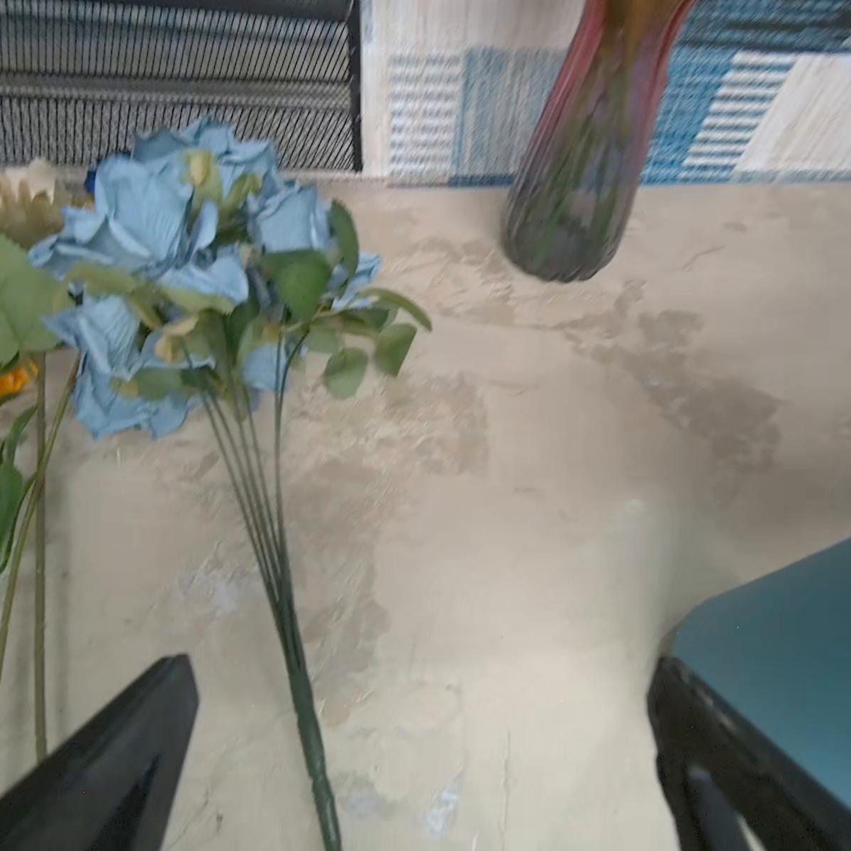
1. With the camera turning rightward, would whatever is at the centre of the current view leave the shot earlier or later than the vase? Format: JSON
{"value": "earlier"}
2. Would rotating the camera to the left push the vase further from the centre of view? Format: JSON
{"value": "yes"}
